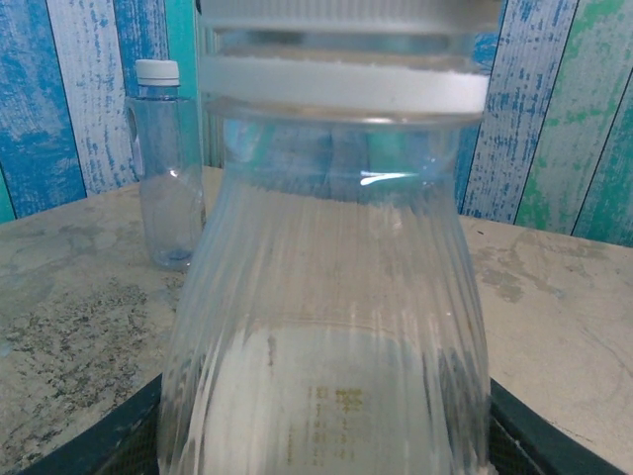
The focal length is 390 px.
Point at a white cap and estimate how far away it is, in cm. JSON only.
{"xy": [152, 71], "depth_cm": 29.8}
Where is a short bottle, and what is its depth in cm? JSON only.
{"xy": [161, 118], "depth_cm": 30.8}
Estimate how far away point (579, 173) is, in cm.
54.2
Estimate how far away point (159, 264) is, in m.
0.366
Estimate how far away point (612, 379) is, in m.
0.272
